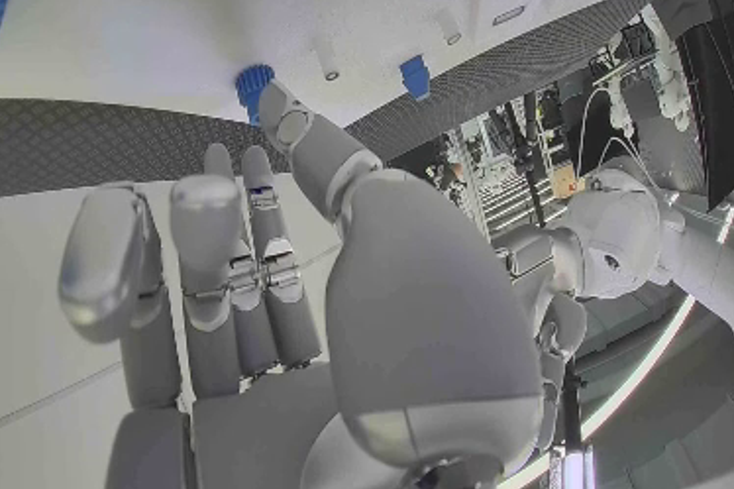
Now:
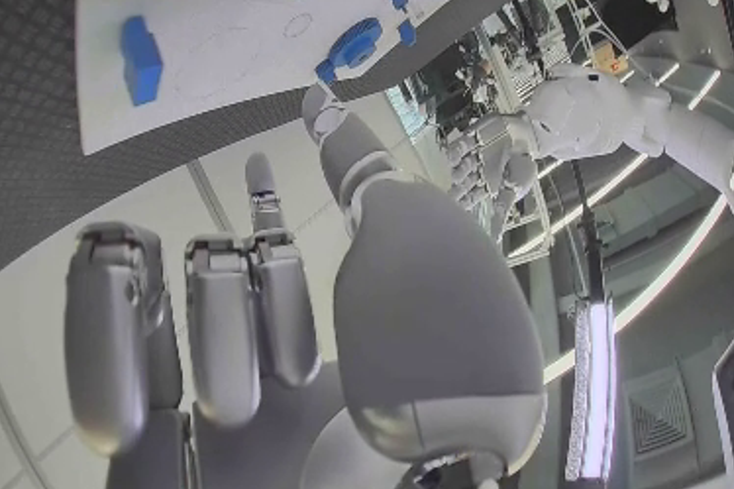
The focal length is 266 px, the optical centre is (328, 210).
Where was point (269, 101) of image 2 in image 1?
[147, 126]
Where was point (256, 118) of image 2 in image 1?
[130, 155]
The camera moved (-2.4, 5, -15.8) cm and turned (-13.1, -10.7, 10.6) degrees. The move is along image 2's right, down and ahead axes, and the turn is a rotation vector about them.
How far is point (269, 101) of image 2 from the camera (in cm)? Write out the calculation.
Same point in image 1: (147, 126)
Lens distortion: too large to triangulate
Depth by eye: about 30.7 cm
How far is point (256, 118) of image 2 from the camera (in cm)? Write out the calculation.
Same point in image 1: (130, 155)
Lens distortion: too large to triangulate
Depth by eye: about 33.3 cm
